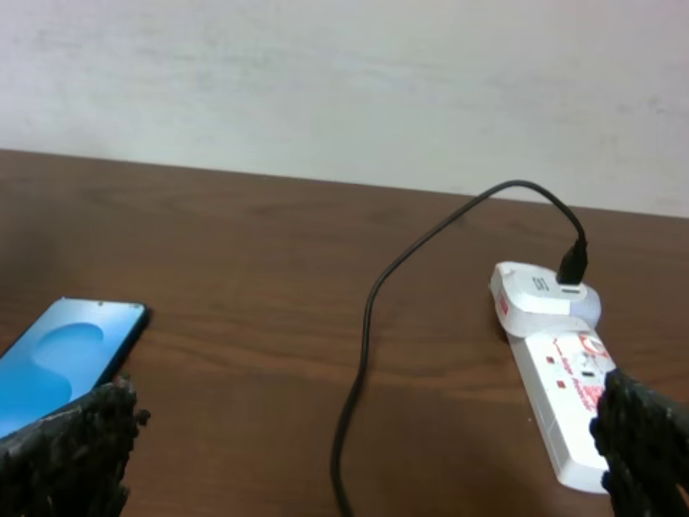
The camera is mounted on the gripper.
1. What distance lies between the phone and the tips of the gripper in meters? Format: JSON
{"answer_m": 0.290}
